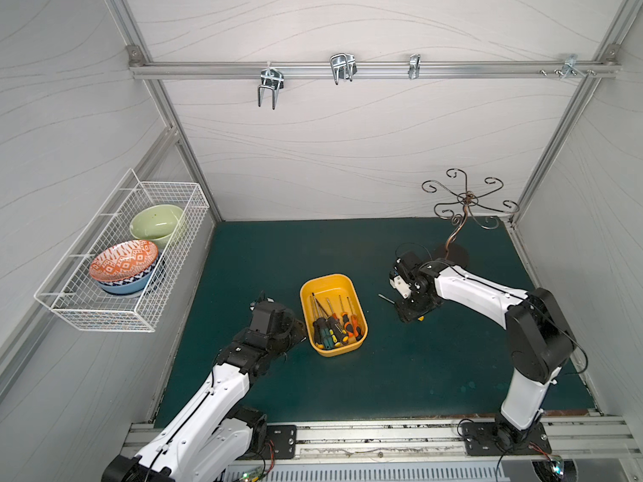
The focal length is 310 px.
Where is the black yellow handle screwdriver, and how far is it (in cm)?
(318, 323), 92.0 cm
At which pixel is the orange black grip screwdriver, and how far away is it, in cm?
(356, 331), 90.6 cm
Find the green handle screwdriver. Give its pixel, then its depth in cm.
(322, 326), 90.9 cm
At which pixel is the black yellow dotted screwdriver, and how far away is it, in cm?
(338, 329), 89.0 cm
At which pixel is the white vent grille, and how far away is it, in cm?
(394, 473), 71.5 cm
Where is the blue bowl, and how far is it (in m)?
(136, 282), 0.585 m
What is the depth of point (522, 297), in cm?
51.7
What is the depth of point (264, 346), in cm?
62.7
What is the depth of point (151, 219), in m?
0.742
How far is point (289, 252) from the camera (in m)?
1.163
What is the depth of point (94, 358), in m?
0.671
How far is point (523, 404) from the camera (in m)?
0.598
